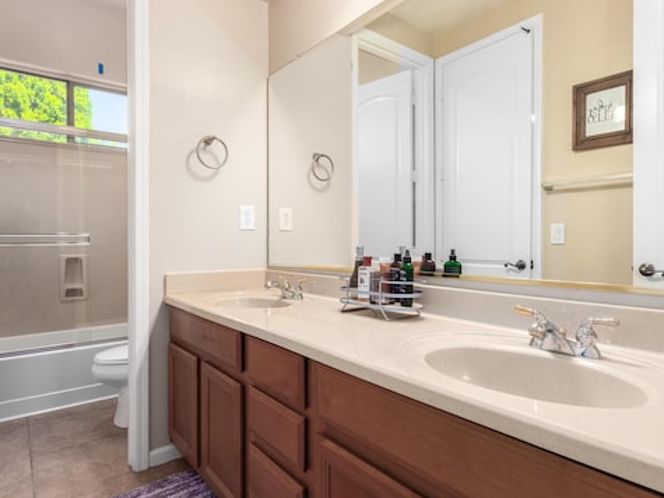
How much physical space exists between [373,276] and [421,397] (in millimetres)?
702

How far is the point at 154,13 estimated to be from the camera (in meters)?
1.81

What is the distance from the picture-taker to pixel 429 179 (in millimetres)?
1354

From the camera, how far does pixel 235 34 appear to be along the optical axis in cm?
207

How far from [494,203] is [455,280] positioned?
0.26m

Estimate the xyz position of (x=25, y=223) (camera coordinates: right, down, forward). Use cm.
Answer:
(-218, -19, 292)

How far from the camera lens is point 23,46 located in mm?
2807

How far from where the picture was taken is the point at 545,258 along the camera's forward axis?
3.54ft

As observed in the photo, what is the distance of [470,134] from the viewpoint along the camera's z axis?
1.24 m

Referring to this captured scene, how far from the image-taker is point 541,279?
1.08 metres

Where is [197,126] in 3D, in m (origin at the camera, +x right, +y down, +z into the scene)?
(-0.64, -0.58, 1.93)

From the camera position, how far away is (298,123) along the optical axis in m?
2.03

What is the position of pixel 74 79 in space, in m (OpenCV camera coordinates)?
(-1.89, -1.25, 3.00)

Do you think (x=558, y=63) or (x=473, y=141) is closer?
(x=558, y=63)

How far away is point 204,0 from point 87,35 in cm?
165

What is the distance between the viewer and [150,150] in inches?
70.9

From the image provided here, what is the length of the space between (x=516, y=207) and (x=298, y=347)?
0.71m

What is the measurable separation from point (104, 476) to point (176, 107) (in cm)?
165

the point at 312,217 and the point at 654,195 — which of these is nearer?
the point at 654,195

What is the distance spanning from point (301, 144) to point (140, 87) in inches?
29.4

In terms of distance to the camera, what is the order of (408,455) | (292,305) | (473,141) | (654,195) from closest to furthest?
1. (408,455)
2. (654,195)
3. (473,141)
4. (292,305)

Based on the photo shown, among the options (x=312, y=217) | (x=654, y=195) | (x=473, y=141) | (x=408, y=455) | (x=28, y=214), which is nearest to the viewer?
(x=408, y=455)

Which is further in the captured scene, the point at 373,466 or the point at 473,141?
the point at 473,141
